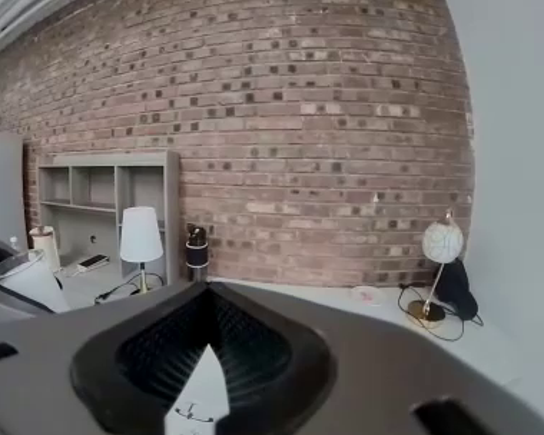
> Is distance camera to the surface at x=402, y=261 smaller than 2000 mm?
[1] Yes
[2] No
1
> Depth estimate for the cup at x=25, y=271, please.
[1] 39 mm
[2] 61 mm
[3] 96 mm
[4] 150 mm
3
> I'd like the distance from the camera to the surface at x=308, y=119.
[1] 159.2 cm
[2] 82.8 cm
2
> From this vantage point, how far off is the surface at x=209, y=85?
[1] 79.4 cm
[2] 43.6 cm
1
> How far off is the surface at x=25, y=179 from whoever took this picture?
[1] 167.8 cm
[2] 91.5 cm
2
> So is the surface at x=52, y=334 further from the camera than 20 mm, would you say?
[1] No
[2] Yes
2
